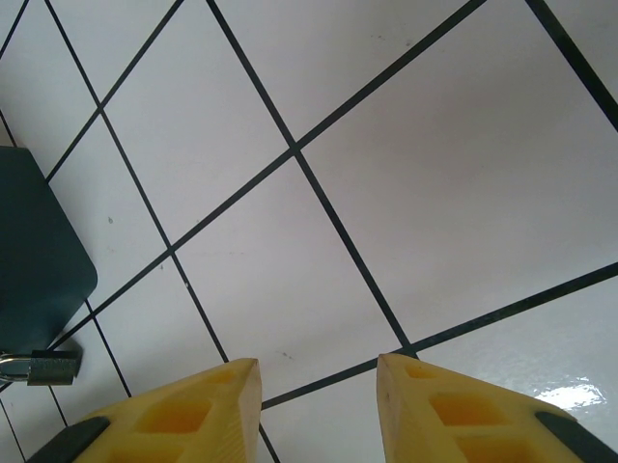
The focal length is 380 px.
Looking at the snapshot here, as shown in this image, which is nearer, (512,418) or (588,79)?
(512,418)

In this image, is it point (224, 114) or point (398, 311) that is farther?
point (224, 114)

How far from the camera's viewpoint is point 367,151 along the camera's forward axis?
0.15 metres

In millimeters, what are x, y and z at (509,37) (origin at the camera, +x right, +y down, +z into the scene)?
(67, -66, 126)

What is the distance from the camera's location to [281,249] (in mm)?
182

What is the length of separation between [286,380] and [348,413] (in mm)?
35

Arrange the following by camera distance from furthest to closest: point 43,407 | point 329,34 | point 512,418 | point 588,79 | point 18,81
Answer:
point 43,407
point 18,81
point 329,34
point 588,79
point 512,418

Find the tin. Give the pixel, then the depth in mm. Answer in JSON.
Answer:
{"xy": [34, 246], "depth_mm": 235}

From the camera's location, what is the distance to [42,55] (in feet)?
0.83

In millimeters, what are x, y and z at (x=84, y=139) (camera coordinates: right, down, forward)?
(-144, -62, 243)

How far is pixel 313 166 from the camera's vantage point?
16.8cm

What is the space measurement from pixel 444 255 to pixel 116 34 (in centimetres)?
21.5

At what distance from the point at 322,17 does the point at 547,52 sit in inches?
3.35

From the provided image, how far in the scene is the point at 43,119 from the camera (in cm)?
26.1

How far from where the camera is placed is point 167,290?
0.23 meters

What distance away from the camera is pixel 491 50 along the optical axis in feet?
0.42

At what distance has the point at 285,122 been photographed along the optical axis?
0.17 metres

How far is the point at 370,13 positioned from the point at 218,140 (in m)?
0.09
